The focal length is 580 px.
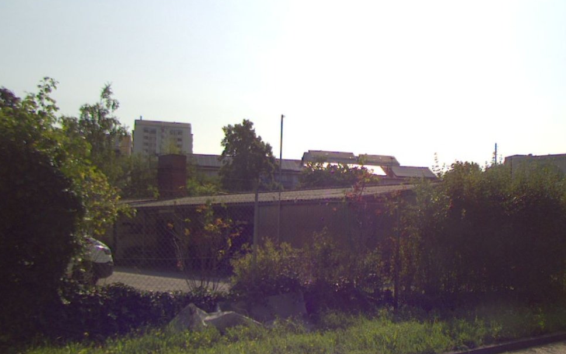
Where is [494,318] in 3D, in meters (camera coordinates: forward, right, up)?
(8.86, 3.37, -2.15)

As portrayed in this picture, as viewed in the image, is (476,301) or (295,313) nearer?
(295,313)

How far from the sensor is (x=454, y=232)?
11.4 m

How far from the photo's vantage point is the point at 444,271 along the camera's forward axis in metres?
11.1

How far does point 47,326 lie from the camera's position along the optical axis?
696 cm

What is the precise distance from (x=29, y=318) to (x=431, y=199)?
736 cm

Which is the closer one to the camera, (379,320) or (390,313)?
(379,320)

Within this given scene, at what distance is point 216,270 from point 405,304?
365cm

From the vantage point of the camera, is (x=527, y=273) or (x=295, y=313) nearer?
(x=295, y=313)

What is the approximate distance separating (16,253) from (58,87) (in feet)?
6.77

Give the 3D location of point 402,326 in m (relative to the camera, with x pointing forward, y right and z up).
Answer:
(7.88, 1.68, -2.01)

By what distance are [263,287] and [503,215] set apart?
5740mm

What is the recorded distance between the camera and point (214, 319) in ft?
26.1

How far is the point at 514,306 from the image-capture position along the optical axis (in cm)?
1127

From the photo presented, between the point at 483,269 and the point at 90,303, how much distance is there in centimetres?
809

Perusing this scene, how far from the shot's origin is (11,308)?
690 centimetres

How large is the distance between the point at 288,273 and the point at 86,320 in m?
3.22

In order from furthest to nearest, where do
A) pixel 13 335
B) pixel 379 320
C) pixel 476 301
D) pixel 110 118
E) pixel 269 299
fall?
pixel 110 118 → pixel 476 301 → pixel 269 299 → pixel 379 320 → pixel 13 335

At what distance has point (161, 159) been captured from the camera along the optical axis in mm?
37178

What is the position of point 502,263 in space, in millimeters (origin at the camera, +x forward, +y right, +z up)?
(11885, 4636, -1739)

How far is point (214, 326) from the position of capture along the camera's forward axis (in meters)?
7.55

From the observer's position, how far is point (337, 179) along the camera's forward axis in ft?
239

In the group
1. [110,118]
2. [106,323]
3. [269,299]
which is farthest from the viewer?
[110,118]
